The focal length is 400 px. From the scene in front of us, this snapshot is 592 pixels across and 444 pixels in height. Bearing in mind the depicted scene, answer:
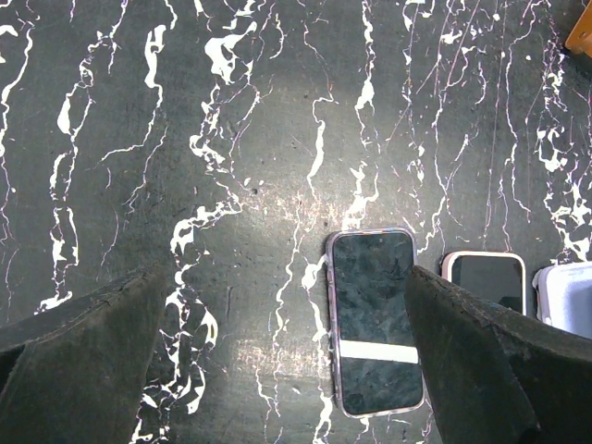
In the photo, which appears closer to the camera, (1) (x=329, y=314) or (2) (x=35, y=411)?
(2) (x=35, y=411)

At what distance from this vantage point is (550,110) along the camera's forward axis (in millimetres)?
379

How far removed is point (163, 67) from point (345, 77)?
0.493 ft

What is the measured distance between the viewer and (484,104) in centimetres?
36.6

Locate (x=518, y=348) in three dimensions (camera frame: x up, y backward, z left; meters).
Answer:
(-0.024, -0.077, -0.043)

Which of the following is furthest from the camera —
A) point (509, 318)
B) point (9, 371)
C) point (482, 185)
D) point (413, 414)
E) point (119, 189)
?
point (482, 185)

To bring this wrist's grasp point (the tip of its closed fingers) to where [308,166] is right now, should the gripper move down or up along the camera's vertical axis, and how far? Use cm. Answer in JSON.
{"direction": "up", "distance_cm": 6.5}

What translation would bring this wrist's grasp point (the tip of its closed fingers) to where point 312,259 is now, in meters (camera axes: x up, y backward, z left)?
(-0.011, -0.178, -0.018)

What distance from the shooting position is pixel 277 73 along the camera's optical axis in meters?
0.333

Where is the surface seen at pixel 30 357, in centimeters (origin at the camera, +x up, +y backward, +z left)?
(-2.5, -7.1, 4.8)

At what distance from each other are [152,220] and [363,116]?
195mm

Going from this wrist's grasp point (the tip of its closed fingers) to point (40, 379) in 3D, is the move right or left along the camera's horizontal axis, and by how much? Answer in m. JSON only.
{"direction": "left", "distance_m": 0.044}

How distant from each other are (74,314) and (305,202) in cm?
24.8

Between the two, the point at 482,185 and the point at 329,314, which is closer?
the point at 329,314

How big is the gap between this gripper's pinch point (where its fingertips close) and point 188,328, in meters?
0.187

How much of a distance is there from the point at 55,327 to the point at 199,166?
0.795ft

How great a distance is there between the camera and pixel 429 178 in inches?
13.83

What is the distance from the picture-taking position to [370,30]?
1.150 ft

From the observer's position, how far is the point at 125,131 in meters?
0.307

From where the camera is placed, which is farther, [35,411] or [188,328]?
[188,328]

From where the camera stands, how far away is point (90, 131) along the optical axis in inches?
11.91

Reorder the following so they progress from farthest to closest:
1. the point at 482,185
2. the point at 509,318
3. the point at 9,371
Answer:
the point at 482,185, the point at 509,318, the point at 9,371

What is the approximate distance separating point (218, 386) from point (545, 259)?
310 mm

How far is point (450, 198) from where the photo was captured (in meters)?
0.354

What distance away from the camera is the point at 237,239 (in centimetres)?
31.7

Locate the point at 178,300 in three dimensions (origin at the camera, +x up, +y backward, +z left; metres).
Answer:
(-0.060, -0.306, 0.091)

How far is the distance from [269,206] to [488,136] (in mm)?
211
